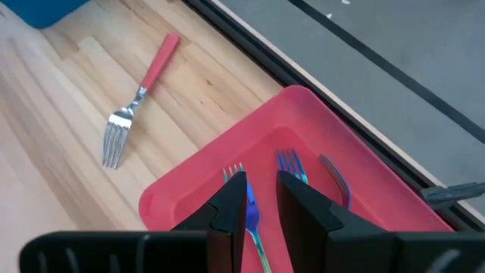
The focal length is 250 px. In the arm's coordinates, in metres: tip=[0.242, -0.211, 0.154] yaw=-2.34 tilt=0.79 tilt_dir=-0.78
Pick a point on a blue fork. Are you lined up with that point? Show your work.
Blue fork: at (251, 221)
Where the gripper would land if lowered straight down: (249, 219)
Error right in the image: about 0.003 m
Error up in the image: about -0.001 m
Image right, in the arm's axes = (cos(yaw), sin(yaw)) = (cos(-2.34), sin(-2.34)) = (-0.696, -0.718)
Image up, in the arm's axes = (-sin(yaw), cos(yaw)) = (0.718, -0.696)
Move = error right * image right + error up * image up = 0.003 * (-0.696, -0.718) + (-0.001) * (0.718, -0.696) = (-0.003, -0.001) m
New position = tip + move = (0.242, -0.211) + (-0.003, -0.001) = (0.239, -0.212) m
Length of the move = sqrt((-0.003)^2 + (-0.001)^2) = 0.003 m
Lined up (within 0.02 m)? 0.003 < 0.02, so yes
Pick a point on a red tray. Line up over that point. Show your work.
Red tray: at (183, 190)
Where the gripper would land if lowered straight down: (249, 219)
Error right in the image: about -0.070 m
Error up in the image: about 0.029 m
Image right, in the arm's axes = (cos(yaw), sin(yaw)) = (cos(-2.34), sin(-2.34)) = (-0.696, -0.718)
Image up, in the arm's axes = (-sin(yaw), cos(yaw)) = (0.718, -0.696)
Move = error right * image right + error up * image up = -0.070 * (-0.696, -0.718) + 0.029 * (0.718, -0.696) = (0.070, 0.030) m
New position = tip + move = (0.242, -0.211) + (0.070, 0.030) = (0.312, -0.181) m
Length of the move = sqrt(0.070^2 + 0.030^2) = 0.076 m
Lined up already (within 0.02 m)? 0.076 >= 0.02, so no
